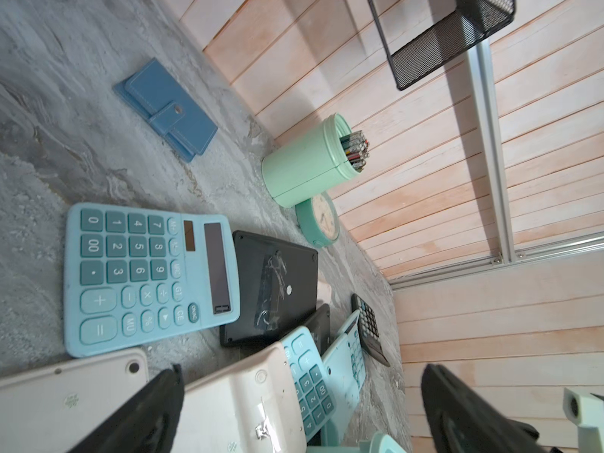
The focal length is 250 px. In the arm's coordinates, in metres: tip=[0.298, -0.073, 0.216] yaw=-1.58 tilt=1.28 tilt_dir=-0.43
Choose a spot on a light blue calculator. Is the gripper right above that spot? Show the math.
Light blue calculator: at (342, 359)
Going straight down, the gripper lands at: (92, 395)
Gap right in the picture ≈ 0.299 m
Gap up in the picture ≈ 0.056 m
Picture right, in the arm's axes = (cos(yaw), sin(yaw)) = (cos(-1.58), sin(-1.58)) = (-0.009, -1.000)
Picture up, in the arm's axes = (-sin(yaw), cos(yaw)) = (1.000, -0.009)
Move = gap right · picture right + gap up · picture up = 0.299 · (-0.009, -1.000) + 0.056 · (1.000, -0.009) = (0.053, -0.300) m
Goal = tip + move = (0.298, -0.073) + (0.053, -0.300) = (0.351, -0.373) m
Length of the move = √(0.053² + (-0.300)²) = 0.305 m
Lined up (within 0.02 m)? 0.305 ≥ 0.02, so no
